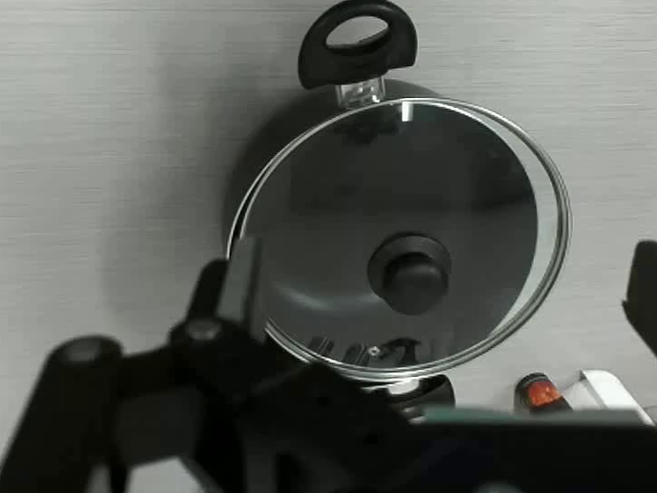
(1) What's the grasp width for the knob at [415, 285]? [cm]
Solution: 5.7 centimetres
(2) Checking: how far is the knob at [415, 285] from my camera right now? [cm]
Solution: 46.4 centimetres
